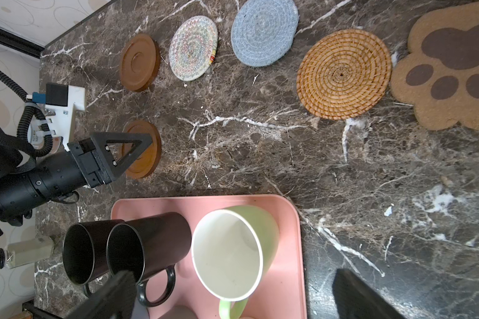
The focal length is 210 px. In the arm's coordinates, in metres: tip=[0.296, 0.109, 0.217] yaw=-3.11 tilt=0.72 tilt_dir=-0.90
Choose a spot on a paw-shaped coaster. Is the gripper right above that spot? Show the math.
Paw-shaped coaster: at (460, 64)
Spot straight below the gripper: (305, 216)
Error right in the picture ~ 0.158 m
Error up in the picture ~ 0.153 m
Picture right, in the arm's axes = (cos(yaw), sin(yaw)) = (cos(-3.11), sin(-3.11)) = (-1.000, -0.032)
Picture up, in the arm's axes = (-sin(yaw), cos(yaw)) = (0.032, -1.000)
Move = error right * picture right + error up * picture up = 0.158 * (-1.000, -0.032) + 0.153 * (0.032, -1.000) = (-0.153, -0.158) m
New position = tip + move = (0.296, 0.109) + (-0.153, -0.158) = (0.143, -0.049) m
Distance to move = sqrt((-0.153)**2 + (-0.158)**2) = 0.220 m
Lined up (within 0.02 m)? 0.220 >= 0.02, so no
